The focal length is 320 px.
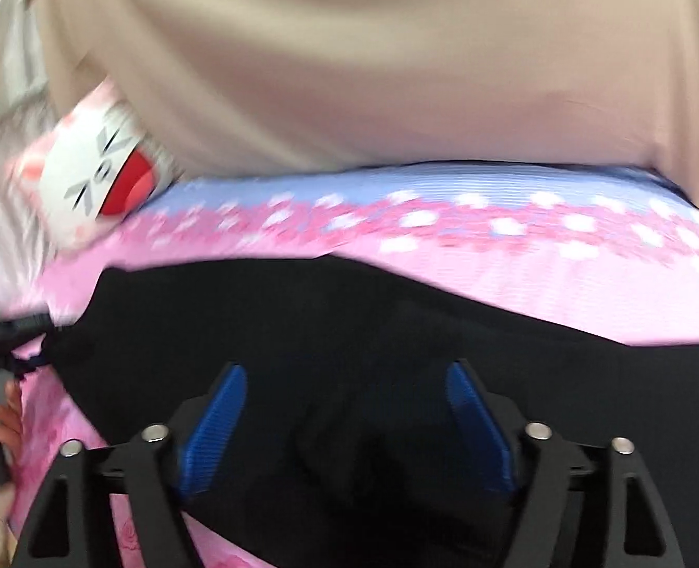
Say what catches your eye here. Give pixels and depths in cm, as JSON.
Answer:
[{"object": "pants", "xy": [345, 318], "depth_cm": 23.2}]

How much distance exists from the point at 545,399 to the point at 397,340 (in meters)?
0.107

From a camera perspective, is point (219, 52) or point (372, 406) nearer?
point (372, 406)

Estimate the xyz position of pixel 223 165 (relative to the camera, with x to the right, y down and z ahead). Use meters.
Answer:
(-0.211, -0.199, 0.485)

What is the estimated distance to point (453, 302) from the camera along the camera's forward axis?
9.09 inches

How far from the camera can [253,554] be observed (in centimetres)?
11.7

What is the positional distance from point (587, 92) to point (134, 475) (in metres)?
0.461

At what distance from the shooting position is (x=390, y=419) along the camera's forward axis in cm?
17.2

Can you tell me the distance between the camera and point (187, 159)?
0.511 metres

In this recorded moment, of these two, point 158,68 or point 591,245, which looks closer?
point 591,245

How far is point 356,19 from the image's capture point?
270 millimetres

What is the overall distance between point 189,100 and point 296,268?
393 millimetres

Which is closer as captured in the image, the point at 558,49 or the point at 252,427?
the point at 252,427

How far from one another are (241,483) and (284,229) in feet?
0.950

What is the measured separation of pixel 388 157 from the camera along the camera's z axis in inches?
17.68

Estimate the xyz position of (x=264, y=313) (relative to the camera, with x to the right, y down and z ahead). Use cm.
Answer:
(-6.7, 2.3, 24.8)

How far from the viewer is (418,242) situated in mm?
343

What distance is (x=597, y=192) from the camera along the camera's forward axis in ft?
1.083
